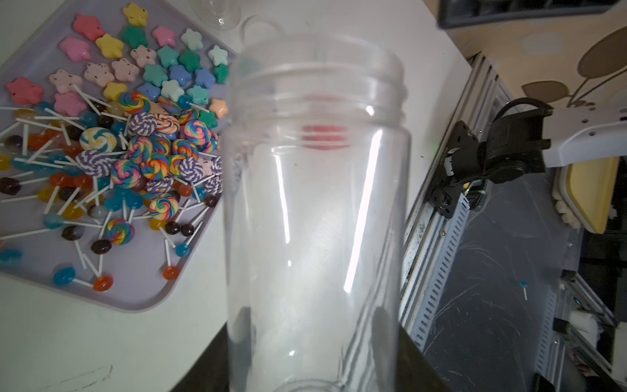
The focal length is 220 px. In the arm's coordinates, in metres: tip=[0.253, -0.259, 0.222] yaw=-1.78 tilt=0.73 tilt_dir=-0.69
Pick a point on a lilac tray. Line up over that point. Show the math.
Lilac tray: at (134, 263)
Where the gripper would land: (253, 262)
Offset right in the picture: about -0.125 m
Offset up in the picture: about 0.006 m
Picture right, in the arm's axes = (cos(yaw), sin(yaw)) = (cos(-1.78), sin(-1.78)) = (-0.208, -0.978)
Picture up, in the arm's axes = (-sin(yaw), cos(yaw)) = (0.978, -0.208)
Move = offset right * picture right + offset up * picture up = -0.125 * (-0.208, -0.978) + 0.006 * (0.978, -0.208) = (0.032, 0.121) m
Goal = tip + move = (0.253, -0.259) + (0.032, 0.121) = (0.285, -0.138) m
Length of the move = sqrt(0.032^2 + 0.121^2) = 0.125 m
Lined up to begin with (within 0.02 m)? 0.125 >= 0.02, so no
